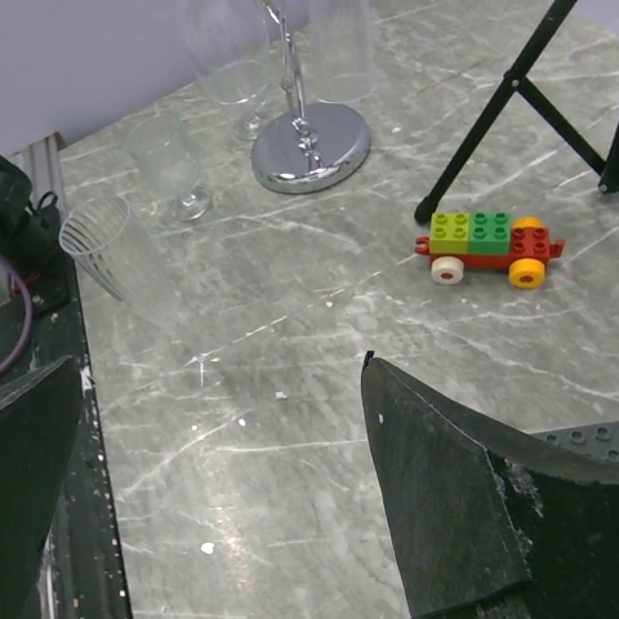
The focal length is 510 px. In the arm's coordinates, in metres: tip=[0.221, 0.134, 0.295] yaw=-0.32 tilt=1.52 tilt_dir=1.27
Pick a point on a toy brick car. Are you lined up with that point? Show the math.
Toy brick car: pixel (462, 241)
Spot straight below the gripper: (346, 558)
Error right in the image ≈ 0.133 m
Error up in the image ≈ 0.235 m
Image right, in the arm's axes = (cos(yaw), sin(yaw)) = (cos(-0.32), sin(-0.32)) = (0.949, -0.315)
Image up, in the arm's axes = (-sin(yaw), cos(yaw)) = (0.315, 0.949)
Move = error right × image right + error up × image up = 0.133 × (0.949, -0.315) + 0.235 × (0.315, 0.949) = (0.200, 0.181) m
Goal = tip + move = (0.221, 0.134) + (0.200, 0.181) = (0.421, 0.315) m
Distance to move = √(0.200² + 0.181²) = 0.270 m
Lined up (within 0.02 m)? 0.270 ≥ 0.02, so no
